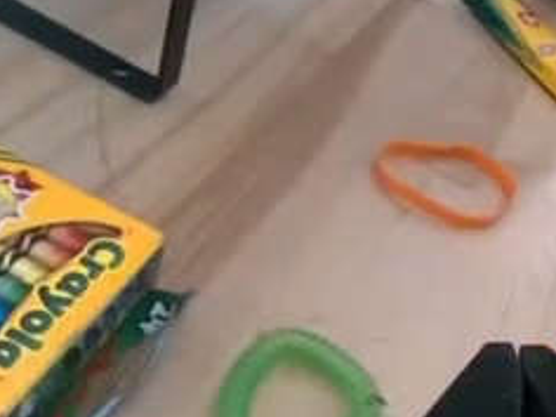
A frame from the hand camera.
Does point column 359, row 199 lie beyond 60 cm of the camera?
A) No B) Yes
A) No
